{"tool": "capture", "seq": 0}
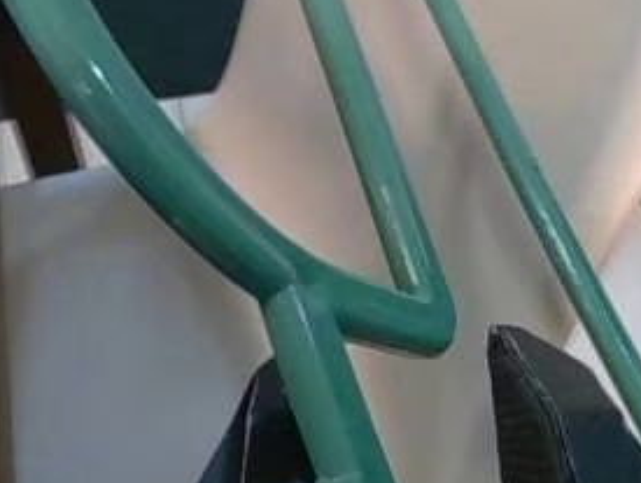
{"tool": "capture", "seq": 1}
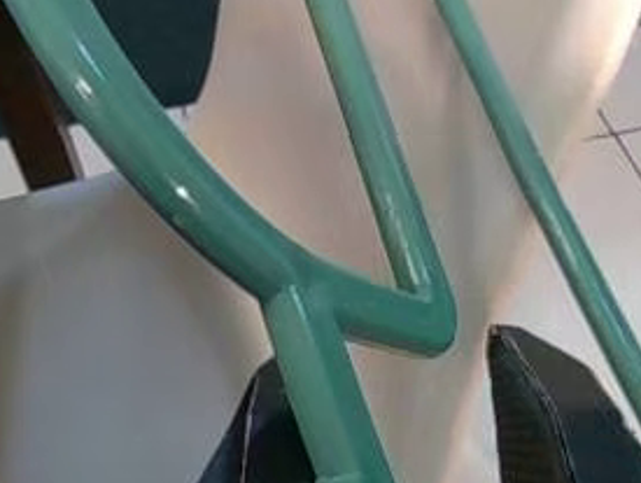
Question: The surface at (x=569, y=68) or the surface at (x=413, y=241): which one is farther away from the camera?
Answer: surface at (x=569, y=68)

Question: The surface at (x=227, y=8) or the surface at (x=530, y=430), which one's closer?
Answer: surface at (x=530, y=430)

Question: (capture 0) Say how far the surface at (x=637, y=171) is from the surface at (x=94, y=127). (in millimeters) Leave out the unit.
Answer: 190

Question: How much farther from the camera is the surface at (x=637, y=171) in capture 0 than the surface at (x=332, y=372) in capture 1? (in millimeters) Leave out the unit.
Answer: 155

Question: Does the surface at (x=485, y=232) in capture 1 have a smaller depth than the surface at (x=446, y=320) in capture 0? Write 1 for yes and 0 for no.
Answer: 0

